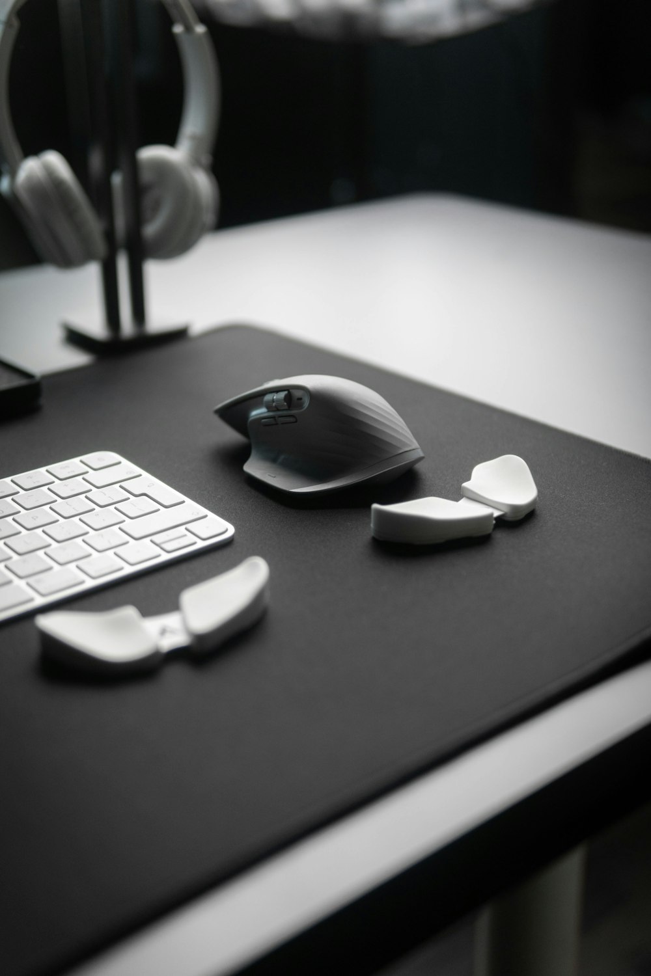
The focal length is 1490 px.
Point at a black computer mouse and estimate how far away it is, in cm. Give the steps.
Location: (320, 434)
Edge pixels: (215, 411), (422, 452)
Size in pixels = sqrt((422 - 215)^2 + (452 - 411)^2) = 211 px
Physical size: about 11.7 cm
Depth = focal length * physical size / size in pixels = 1490 * 11.7 / 211 = 82.6 cm
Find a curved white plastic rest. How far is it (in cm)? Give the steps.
Location: (162, 632)
Edge pixels: (45, 655), (267, 595)
Size in pixels = sqrt((267 - 45)^2 + (655 - 595)^2) = 230 px
Physical size: about 10.6 cm
Depth = focal length * physical size / size in pixels = 1490 * 10.6 / 230 = 68.7 cm
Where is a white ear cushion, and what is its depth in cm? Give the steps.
Location: (58, 211)
Edge pixels: (30, 156), (84, 263)
Size in pixels = sqrt((84 - 30)^2 + (263 - 156)^2) = 120 px
Physical size: about 8.3 cm
Depth = focal length * physical size / size in pixels = 1490 * 8.3 / 120 = 103.1 cm
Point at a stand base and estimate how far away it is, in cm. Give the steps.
Location: (121, 339)
Edge pixels: (66, 339), (187, 334)
Size in pixels = sqrt((187 - 66)^2 + (339 - 334)^2) = 121 px
Physical size: about 9.0 cm
Depth = focal length * physical size / size in pixels = 1490 * 9.0 / 121 = 110.8 cm
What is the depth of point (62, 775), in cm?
62.4
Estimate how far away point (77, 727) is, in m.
0.646
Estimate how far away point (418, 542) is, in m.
0.766
